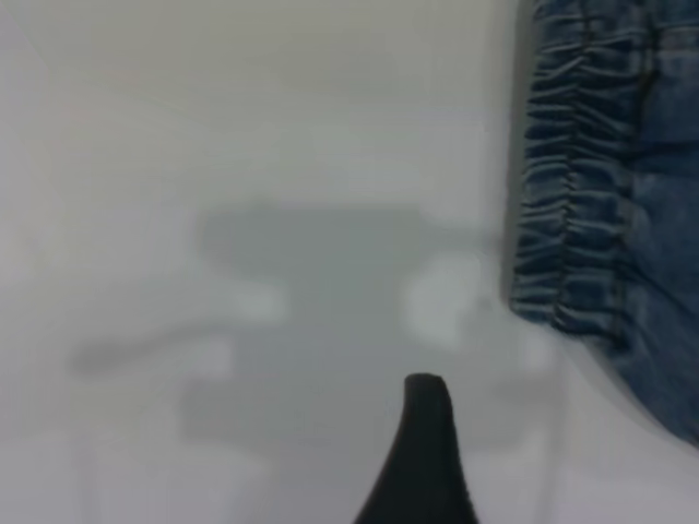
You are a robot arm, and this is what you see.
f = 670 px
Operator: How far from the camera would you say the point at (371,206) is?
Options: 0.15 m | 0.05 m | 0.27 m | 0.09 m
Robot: 0.27 m
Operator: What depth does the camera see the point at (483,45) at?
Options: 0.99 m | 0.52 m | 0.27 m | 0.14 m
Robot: 0.27 m
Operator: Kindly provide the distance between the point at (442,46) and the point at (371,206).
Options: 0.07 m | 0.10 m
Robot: 0.07 m
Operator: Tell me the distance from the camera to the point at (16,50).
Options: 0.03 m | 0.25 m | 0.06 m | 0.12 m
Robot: 0.25 m
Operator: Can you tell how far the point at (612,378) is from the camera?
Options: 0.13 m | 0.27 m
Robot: 0.27 m
